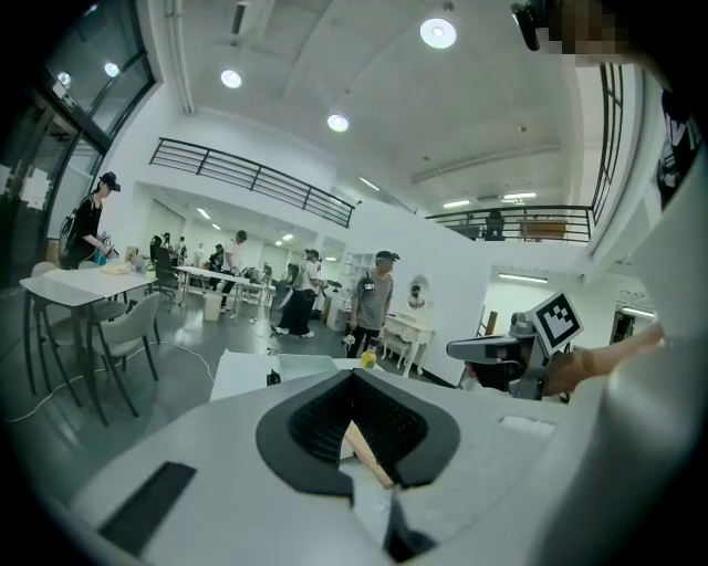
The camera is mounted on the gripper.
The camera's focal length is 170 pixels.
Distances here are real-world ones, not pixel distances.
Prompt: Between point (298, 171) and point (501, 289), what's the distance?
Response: Around 6.4 m.

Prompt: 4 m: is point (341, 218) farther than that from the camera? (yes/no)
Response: Yes.

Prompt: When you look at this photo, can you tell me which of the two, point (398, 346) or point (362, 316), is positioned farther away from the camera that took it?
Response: Point (398, 346).

